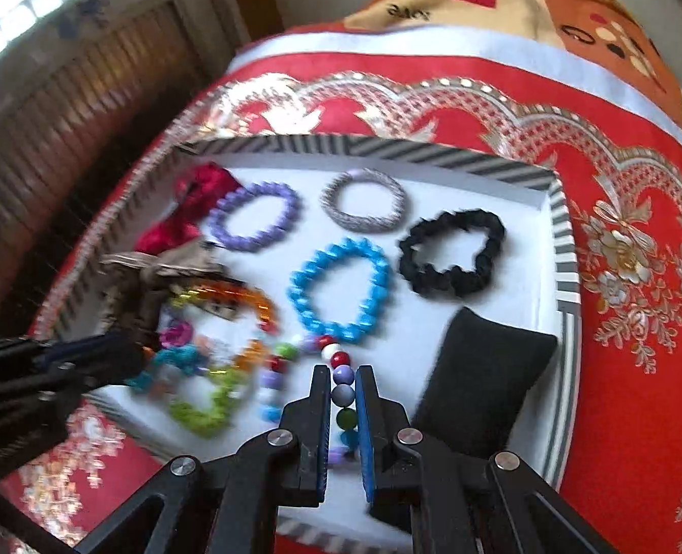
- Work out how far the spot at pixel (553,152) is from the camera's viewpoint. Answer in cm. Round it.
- I'd estimate 20 cm.
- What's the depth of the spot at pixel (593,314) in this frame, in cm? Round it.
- I'd estimate 15 cm.
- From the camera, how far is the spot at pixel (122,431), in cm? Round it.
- About 12 cm.
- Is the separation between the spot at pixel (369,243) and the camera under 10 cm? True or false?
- false
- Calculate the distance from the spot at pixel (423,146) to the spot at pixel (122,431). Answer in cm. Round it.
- 25 cm
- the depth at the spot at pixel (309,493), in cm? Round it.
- It's 6 cm away.
